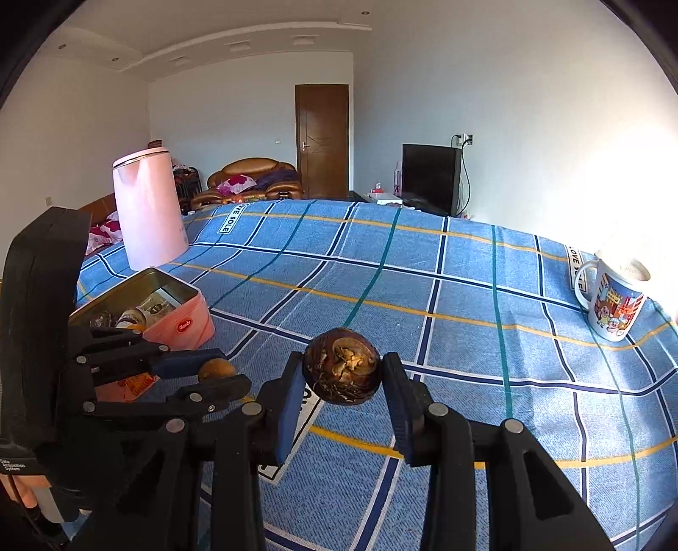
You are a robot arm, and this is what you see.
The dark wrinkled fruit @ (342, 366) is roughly 0.036 m across.
